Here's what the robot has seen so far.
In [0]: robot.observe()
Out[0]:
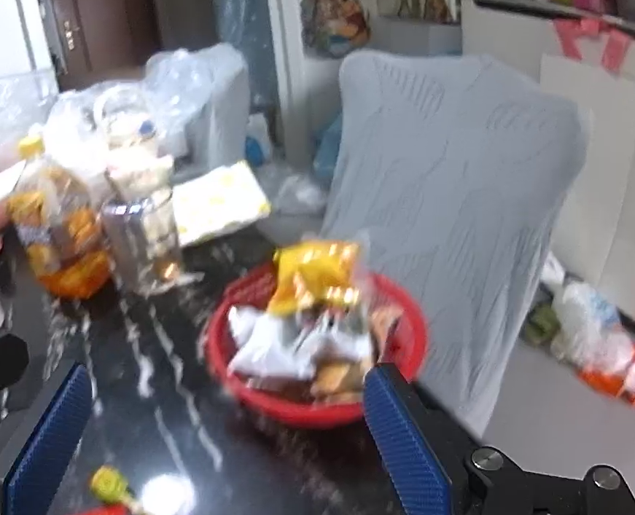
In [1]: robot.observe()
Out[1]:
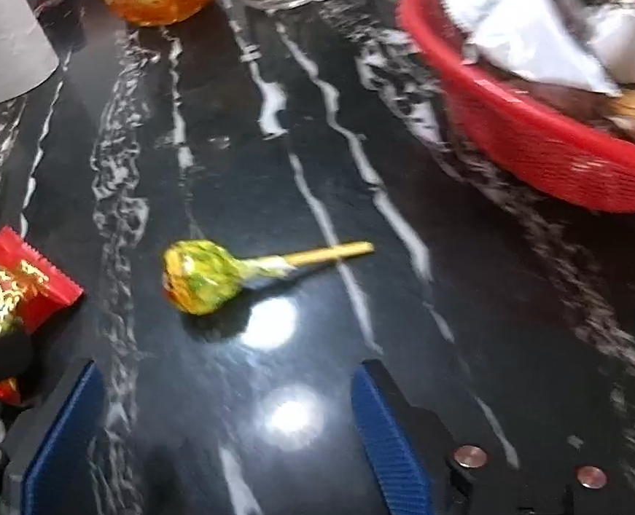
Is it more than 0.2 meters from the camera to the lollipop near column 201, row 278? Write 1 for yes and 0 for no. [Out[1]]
0

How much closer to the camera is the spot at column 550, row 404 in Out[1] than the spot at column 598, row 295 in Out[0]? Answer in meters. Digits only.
1.26

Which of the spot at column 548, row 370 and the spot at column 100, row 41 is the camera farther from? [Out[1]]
spot at column 100, row 41

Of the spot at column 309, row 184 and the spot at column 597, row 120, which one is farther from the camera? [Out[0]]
spot at column 309, row 184

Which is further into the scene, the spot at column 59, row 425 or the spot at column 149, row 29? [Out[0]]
spot at column 149, row 29

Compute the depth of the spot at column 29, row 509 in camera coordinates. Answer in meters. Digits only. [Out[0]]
0.06

